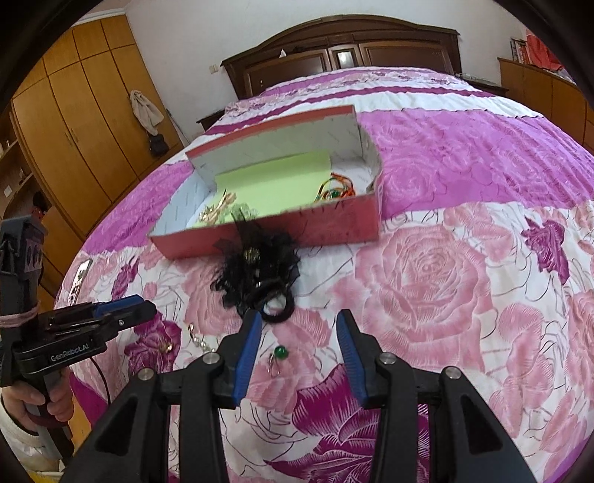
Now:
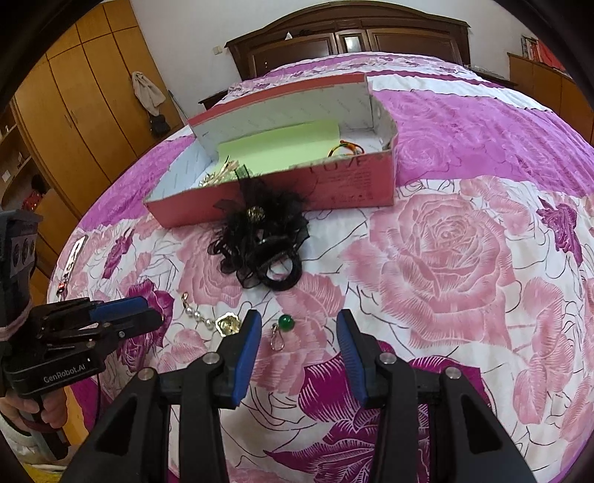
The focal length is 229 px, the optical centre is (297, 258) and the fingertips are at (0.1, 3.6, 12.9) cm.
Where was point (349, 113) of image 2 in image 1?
[339, 144]
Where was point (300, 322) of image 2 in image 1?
[293, 351]
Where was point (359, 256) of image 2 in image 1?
[345, 293]
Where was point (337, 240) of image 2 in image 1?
[325, 277]
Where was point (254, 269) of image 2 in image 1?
[252, 305]
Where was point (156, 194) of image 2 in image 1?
[158, 227]
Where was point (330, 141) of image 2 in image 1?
[321, 173]
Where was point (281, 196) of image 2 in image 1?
[274, 238]
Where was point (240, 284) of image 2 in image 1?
[240, 317]
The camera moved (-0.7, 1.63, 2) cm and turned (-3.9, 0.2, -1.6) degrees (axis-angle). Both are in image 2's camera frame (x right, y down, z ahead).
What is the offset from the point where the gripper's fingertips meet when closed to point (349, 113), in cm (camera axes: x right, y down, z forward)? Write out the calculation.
Match in image 1: (339, 144)
Lens distortion: too large to triangulate
Estimated depth ≈ 24.8 cm
Right of the camera ≈ 6.7 cm
Down from the camera ≈ -18.8 cm
From the fingertips = (right, down, depth) - fingertips = (6.7, -18.8, 24.8) - (0.1, 3.6, 12.9) = (6.6, -22.4, 11.9) cm
Would the fingertips close on that exact spot? no
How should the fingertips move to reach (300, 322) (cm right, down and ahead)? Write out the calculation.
Match in image 1: (293, 351)
Lens distortion: too large to triangulate
Estimated depth ≈ 13.6 cm
Right of the camera = (x - centre x) × depth / focal length = (300 - 297) × 13.6 / 229 = 0.2 cm
Down from the camera = (y - centre y) × depth / focal length = (322 - 258) × 13.6 / 229 = 3.8 cm
From the fingertips = (right, down, depth) - fingertips = (0.2, 3.8, 13.6) - (0.1, 3.6, 12.9) = (0.1, 0.2, 0.7) cm
Would the fingertips close on that exact spot? maybe
